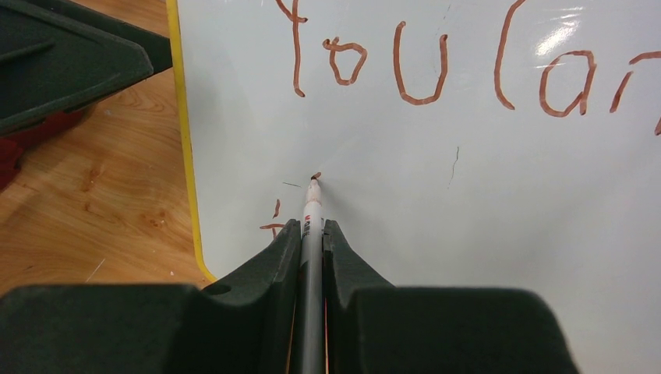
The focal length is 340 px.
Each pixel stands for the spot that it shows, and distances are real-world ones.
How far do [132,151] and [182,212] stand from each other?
93mm

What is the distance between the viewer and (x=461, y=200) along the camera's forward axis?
18.0 cm

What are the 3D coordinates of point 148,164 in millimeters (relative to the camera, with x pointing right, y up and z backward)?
(-182, 21, -337)

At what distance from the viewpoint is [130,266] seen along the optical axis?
0.975ft

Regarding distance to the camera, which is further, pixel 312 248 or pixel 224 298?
pixel 312 248

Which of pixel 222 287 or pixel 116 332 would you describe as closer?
pixel 116 332

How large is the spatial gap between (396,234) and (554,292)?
0.098 metres

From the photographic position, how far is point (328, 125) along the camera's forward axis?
17.7 centimetres

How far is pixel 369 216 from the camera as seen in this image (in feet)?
0.651

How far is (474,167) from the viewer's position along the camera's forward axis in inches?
6.70

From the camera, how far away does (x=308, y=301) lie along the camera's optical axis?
3.85 inches

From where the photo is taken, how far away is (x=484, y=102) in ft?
0.508

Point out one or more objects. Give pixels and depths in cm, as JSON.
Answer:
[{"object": "grey-white marker", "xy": [312, 234], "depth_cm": 13.0}]

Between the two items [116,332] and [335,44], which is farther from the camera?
[335,44]

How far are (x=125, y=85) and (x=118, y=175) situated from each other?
227 mm

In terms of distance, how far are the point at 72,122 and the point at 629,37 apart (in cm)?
45.4

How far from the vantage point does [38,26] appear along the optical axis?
0.134m

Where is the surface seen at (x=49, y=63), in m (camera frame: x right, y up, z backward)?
(-0.115, 0.050, -0.136)
